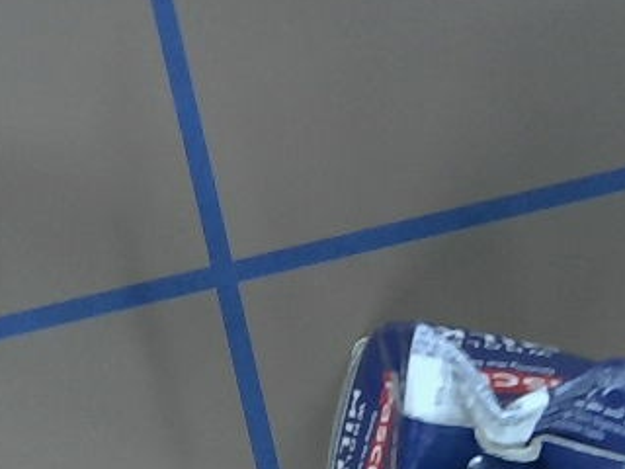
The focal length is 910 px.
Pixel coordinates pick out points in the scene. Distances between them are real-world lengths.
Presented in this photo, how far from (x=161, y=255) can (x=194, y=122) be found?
0.205 ft

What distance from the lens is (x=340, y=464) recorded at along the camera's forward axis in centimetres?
27.9

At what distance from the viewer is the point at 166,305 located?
0.407m

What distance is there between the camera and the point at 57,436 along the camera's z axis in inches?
15.75

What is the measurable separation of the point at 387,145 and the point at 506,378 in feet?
0.634

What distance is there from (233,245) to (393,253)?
0.237 ft

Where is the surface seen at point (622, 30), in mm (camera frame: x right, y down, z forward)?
(140, -92, 421)

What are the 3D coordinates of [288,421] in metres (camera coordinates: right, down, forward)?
(-0.011, 0.083, 0.399)

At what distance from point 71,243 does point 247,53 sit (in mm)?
118

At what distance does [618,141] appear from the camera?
41.4 cm

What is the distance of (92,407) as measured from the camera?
40.2 centimetres

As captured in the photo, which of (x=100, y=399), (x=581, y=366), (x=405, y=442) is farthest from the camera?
(x=100, y=399)

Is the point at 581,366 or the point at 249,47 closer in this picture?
the point at 581,366

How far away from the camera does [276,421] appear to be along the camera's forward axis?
15.73 inches

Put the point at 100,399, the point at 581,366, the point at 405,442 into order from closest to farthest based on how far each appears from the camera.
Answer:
the point at 405,442 → the point at 581,366 → the point at 100,399

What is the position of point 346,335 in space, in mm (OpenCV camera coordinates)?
(15, 45, 404)

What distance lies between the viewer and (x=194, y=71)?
422 mm

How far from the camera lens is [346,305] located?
15.99 inches

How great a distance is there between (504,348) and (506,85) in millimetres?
186

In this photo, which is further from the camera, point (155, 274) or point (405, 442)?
point (155, 274)

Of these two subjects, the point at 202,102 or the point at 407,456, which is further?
the point at 202,102

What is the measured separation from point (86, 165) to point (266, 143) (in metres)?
0.083

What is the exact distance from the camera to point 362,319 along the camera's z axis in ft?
1.329
